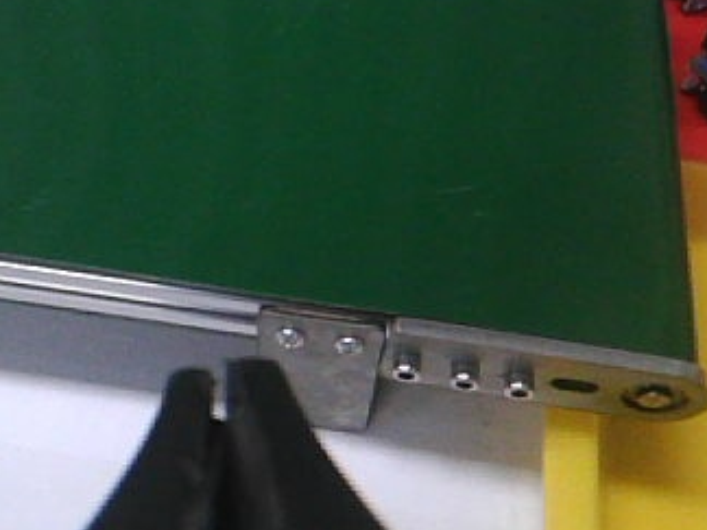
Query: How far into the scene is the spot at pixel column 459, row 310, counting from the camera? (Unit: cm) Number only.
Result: 28.4
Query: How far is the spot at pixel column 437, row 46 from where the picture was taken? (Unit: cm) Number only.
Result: 32.9
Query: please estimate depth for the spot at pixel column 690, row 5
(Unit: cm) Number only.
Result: 43.5
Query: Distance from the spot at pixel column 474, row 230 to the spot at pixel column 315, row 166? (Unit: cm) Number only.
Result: 4.7
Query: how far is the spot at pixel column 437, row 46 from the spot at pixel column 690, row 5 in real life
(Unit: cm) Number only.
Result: 15.3
